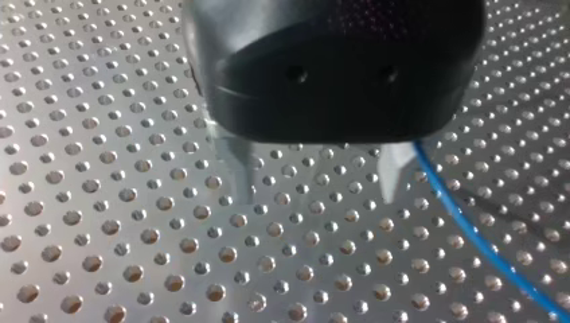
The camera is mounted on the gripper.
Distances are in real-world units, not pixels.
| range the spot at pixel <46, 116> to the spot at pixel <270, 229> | 0.149 m |
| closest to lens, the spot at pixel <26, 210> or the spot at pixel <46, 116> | the spot at pixel <26, 210> |
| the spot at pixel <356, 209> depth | 0.234 m |
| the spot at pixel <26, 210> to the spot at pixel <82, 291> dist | 0.056 m |
